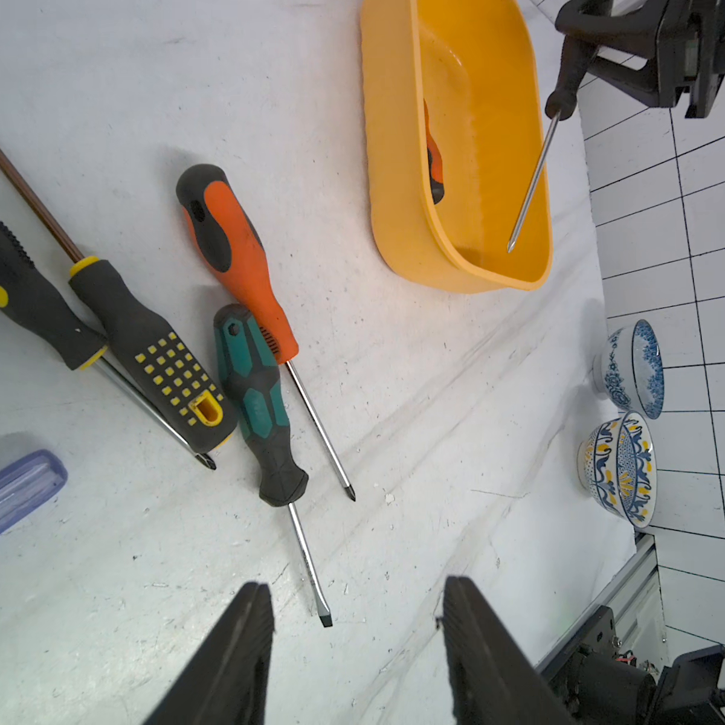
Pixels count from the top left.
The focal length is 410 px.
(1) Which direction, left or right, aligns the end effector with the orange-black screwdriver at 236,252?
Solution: left
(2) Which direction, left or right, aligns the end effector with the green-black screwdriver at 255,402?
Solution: left
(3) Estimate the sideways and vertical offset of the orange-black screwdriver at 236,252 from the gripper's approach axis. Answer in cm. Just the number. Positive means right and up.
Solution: -5.2, 4.3
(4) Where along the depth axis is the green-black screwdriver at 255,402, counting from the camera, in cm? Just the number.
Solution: 20.1
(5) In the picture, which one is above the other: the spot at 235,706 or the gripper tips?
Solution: the gripper tips
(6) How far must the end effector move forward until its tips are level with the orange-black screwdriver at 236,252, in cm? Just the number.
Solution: 14.0
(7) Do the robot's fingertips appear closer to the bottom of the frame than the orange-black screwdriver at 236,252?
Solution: yes
